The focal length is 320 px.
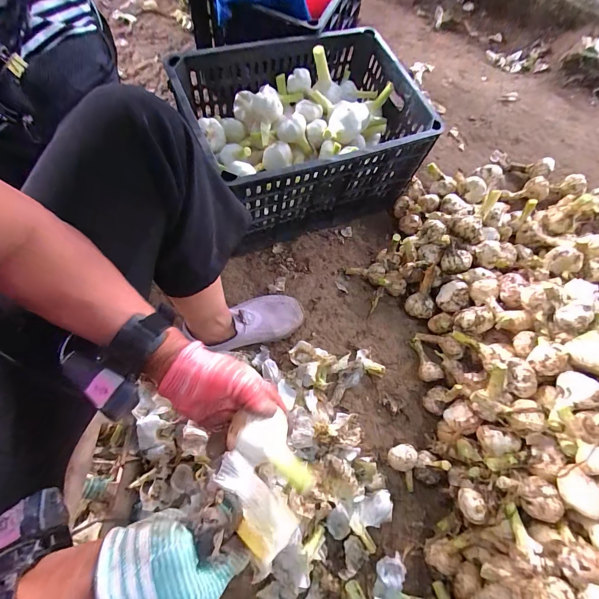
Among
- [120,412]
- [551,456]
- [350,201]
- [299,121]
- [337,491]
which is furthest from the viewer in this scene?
[350,201]

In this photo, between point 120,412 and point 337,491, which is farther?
point 337,491

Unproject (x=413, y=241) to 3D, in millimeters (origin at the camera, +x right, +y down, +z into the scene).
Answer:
(244, -125, 676)

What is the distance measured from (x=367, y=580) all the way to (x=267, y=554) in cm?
39.3

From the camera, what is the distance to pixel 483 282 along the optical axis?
1.877 feet

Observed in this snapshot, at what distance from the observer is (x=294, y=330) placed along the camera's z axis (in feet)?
1.973

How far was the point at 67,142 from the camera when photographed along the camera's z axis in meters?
0.338

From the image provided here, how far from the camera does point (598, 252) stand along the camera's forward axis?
0.636m

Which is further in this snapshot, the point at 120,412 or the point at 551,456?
the point at 551,456

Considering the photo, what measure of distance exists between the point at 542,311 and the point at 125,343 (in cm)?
58.2

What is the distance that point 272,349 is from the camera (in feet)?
2.016

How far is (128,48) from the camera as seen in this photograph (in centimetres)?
84.7

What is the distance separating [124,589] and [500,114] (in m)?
1.150

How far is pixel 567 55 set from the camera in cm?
88.2

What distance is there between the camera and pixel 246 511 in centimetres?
25.3

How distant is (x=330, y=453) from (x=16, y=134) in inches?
28.07

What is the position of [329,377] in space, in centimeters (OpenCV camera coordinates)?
(5.7, 14.7, 59.4)

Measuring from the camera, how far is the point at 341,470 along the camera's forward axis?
51.7cm

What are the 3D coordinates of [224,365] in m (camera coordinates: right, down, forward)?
(-0.070, 0.061, 0.292)

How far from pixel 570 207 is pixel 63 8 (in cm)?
97.4

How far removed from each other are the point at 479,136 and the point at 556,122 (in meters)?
0.182

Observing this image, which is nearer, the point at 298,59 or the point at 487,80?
the point at 298,59

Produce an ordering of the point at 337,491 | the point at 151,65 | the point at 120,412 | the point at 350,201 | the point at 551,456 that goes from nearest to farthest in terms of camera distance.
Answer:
the point at 120,412 → the point at 551,456 → the point at 337,491 → the point at 350,201 → the point at 151,65
